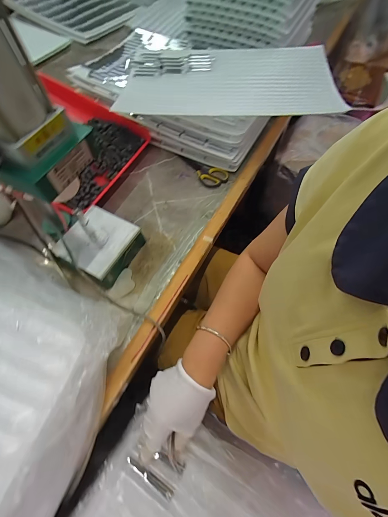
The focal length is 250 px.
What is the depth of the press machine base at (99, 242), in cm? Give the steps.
Edges: (73, 224), (129, 264)
Actual size ≈ 13.6 cm
Size in the image = sqrt((129 - 73)^2 + (264 - 224)^2) = 69 px
Depth = focal length * actual size / size in the image = 250 * 13.6 / 69 = 49.3 cm
